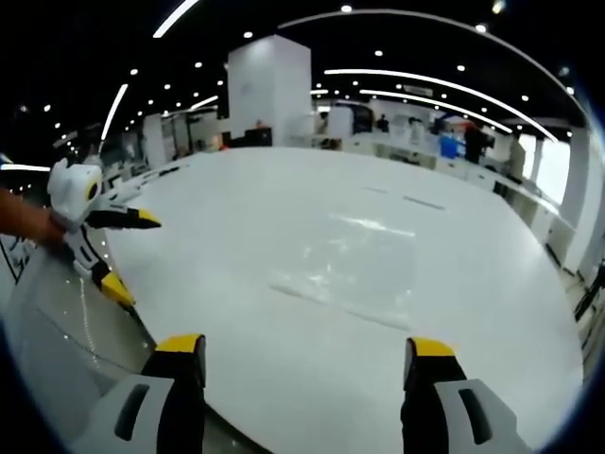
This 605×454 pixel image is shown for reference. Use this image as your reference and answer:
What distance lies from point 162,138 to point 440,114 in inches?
275.07

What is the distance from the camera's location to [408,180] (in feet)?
2.14

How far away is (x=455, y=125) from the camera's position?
3.40 meters

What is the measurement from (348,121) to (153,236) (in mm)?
2403

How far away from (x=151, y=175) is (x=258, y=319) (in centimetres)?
125.4

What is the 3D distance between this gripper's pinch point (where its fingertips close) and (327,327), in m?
0.07

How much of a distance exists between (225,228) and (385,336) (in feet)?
1.04

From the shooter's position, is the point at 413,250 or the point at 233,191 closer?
the point at 413,250

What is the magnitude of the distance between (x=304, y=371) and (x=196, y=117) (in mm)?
5580

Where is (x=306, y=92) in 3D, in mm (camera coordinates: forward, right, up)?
(2403, 57, 2239)

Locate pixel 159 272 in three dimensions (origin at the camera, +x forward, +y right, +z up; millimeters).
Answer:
(252, -225, -50)

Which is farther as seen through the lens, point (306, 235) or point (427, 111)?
point (427, 111)

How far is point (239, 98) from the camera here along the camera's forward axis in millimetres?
2288

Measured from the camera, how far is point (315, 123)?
235.7cm

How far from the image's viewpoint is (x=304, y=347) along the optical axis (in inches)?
6.79

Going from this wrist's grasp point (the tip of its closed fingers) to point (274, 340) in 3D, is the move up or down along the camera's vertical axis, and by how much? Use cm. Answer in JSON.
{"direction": "down", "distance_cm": 4.2}

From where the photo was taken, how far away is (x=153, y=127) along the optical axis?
3.10m

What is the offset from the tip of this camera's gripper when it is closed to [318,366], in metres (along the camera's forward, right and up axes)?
(0.028, 0.002, -0.058)

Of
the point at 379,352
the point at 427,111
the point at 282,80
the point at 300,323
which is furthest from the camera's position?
the point at 427,111

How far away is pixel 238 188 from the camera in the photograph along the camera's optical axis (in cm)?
55.0

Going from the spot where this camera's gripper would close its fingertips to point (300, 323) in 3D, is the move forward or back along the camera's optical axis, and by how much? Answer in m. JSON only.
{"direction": "forward", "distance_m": 0.069}

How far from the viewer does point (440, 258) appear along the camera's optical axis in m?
0.28

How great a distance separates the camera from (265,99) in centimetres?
213.5

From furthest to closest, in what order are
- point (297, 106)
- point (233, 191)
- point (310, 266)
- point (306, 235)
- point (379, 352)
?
point (297, 106) → point (233, 191) → point (306, 235) → point (310, 266) → point (379, 352)

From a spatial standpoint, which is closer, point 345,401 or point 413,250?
point 345,401

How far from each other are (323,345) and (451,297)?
0.604ft

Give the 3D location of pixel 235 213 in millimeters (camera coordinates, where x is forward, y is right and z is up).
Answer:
(413, -145, 60)
